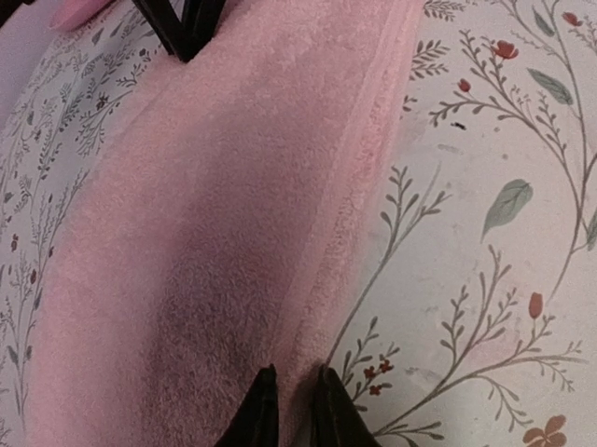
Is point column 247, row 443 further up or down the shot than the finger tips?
Point column 247, row 443 is further down in the shot.

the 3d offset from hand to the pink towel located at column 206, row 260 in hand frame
Estimate: 1.4 inches to the left, 0.9 inches up and 1.4 inches forward.

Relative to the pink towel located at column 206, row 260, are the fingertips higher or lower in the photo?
In the photo, the fingertips appear lower than the pink towel located at column 206, row 260.

